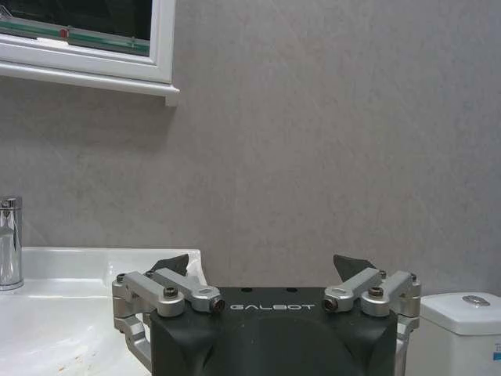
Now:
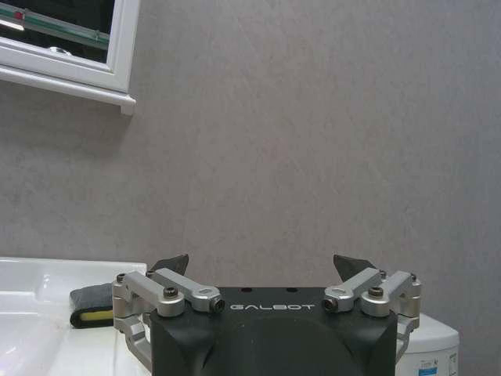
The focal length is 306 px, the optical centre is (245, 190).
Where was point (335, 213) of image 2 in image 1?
[387, 191]
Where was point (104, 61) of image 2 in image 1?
[147, 55]
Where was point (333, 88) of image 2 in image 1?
[377, 59]
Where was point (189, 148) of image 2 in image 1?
[233, 134]
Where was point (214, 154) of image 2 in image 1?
[257, 139]
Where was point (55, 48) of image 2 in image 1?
[99, 50]
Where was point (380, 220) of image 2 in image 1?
[437, 196]
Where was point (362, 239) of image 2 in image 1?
[417, 217]
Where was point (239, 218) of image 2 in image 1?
[286, 201]
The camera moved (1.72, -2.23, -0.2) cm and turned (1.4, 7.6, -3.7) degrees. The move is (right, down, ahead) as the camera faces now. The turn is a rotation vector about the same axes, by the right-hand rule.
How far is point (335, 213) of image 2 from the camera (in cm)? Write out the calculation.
Match in image 1: (387, 191)
Lens distortion: small
Without the rotation = (387, 191) rotated by (-1.4, -7.6, 3.7) degrees = (340, 206)
Parallax in y = 206 - 213 = -7 px, too small to triangulate
Depth ~ 100.5 cm
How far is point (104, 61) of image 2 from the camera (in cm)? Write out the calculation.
Match in image 1: (147, 55)
Lens distortion: small
Without the rotation = (147, 55) rotated by (-1.4, -7.6, 3.7) degrees = (111, 50)
Parallax in y = 50 - 61 = -11 px
Pixels from centre = 50 - 190 = -140 px
Depth = (focal length * move down - pixels from centre * move ahead) / parallax = (306 * (-2.23) - (-140) * (-0.2)) / (-11) = (-682.38 - 28) / (-11) = -710.38 / (-11) = 64.6 cm
